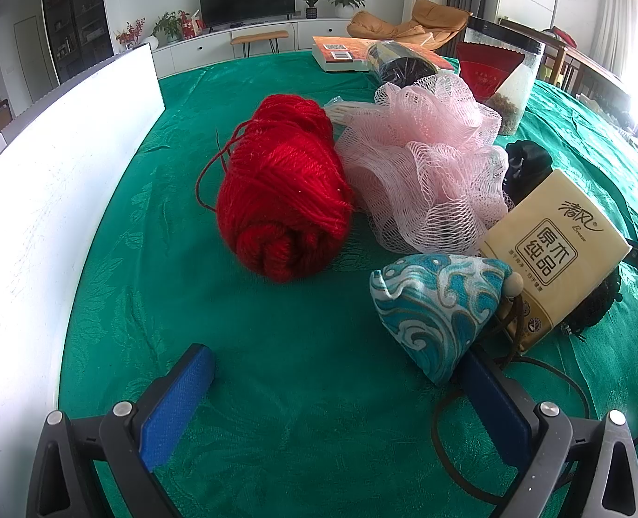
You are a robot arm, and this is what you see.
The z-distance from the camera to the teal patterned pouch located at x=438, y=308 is 8.7 cm.
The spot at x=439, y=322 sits 8.7 cm from the camera.
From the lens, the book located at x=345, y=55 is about 33.9 cm away.
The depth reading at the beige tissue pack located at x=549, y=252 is 9.3 cm.
